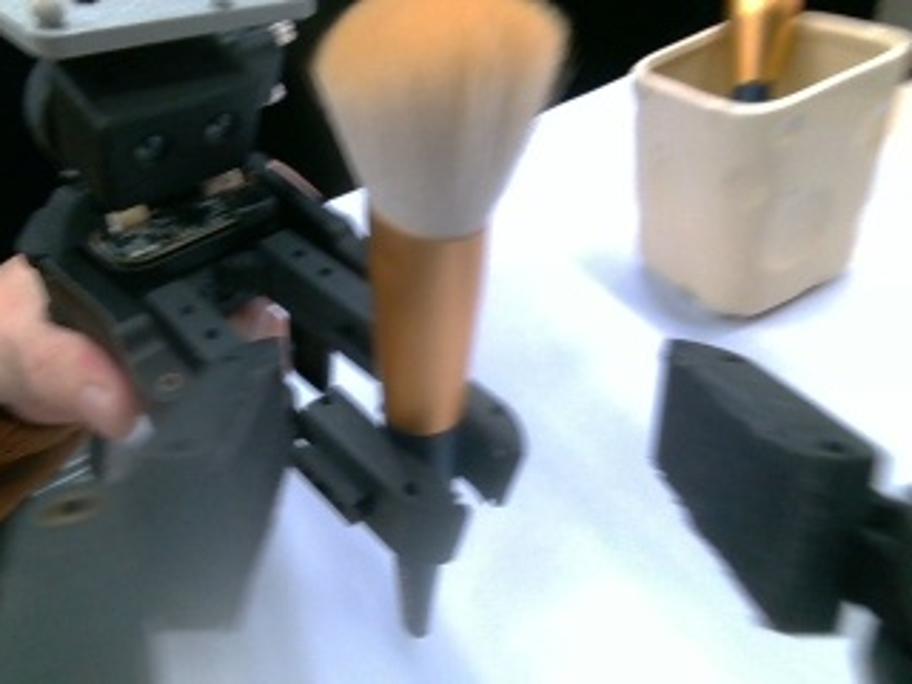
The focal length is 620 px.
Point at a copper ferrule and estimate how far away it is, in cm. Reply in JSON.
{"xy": [426, 272], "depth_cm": 10.1}
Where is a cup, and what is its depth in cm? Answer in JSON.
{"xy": [756, 169], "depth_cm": 23.7}
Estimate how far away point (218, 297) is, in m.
0.176
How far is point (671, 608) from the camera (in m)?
0.208
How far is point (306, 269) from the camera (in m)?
0.170
